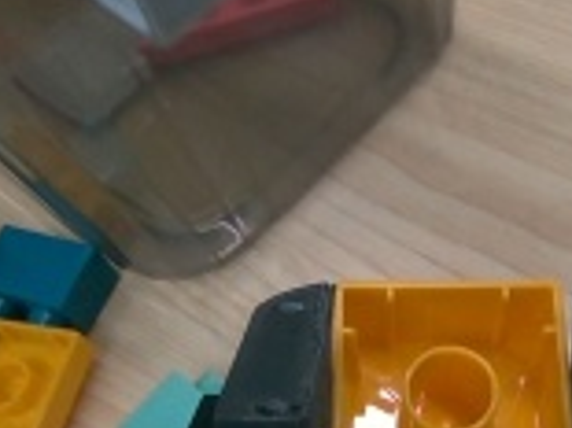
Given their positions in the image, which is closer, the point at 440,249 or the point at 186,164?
the point at 186,164

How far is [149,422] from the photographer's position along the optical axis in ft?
0.596

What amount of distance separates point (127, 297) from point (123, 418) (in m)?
0.036

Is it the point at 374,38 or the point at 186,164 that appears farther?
the point at 374,38

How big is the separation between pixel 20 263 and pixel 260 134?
0.076 meters

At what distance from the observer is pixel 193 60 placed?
0.537 feet

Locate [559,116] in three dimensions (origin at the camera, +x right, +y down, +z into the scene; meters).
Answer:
(0.075, -0.027, 0.217)

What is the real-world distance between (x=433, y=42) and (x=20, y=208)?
13.2 centimetres

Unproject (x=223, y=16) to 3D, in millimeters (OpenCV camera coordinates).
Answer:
(-11, -38, 163)

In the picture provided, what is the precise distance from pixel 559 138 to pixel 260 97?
0.084 m

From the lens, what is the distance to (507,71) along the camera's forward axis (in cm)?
23.0

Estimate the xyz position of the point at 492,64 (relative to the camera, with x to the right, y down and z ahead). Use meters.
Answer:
(0.061, -0.043, 0.234)

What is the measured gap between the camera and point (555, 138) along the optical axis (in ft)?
0.698

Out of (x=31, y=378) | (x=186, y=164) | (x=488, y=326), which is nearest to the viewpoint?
(x=488, y=326)

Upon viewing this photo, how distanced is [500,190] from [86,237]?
0.351 ft

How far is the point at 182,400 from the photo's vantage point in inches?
7.17

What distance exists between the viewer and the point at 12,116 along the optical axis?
0.155 m

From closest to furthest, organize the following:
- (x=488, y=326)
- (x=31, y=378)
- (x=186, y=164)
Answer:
(x=488, y=326), (x=186, y=164), (x=31, y=378)

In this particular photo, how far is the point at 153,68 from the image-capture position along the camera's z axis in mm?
156

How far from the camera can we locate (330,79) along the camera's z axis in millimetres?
201

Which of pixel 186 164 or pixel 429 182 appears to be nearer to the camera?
pixel 186 164

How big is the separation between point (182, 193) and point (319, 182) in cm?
5.1

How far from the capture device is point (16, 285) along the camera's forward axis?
8.50 inches
